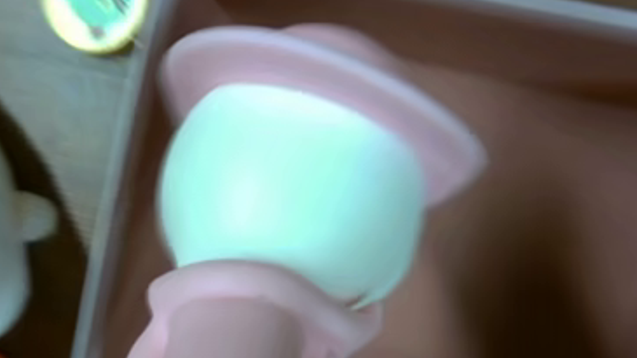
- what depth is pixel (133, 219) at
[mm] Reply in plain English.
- From the lens, pixel (133, 219) is about 172 mm away.
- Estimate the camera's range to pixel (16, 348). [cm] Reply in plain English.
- The range from the camera to pixel (16, 348) is 25.9 cm.
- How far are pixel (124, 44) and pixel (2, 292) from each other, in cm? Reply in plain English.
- The segment joining pixel (124, 44) and pixel (2, 292) has a length of 12.3 cm.
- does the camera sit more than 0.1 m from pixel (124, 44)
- yes
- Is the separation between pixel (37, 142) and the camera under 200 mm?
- no
